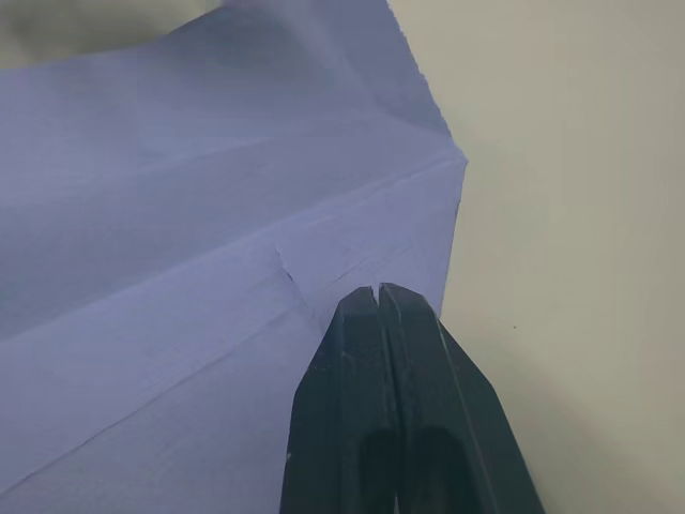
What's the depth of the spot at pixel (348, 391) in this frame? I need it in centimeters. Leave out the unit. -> 6.2
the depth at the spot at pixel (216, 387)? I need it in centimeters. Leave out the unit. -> 9.2
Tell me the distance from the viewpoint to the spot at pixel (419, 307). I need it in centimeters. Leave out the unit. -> 7.6
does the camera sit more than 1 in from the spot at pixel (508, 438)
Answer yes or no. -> yes
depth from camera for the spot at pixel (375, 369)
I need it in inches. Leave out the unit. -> 2.6
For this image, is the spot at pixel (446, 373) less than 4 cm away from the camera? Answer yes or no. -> no
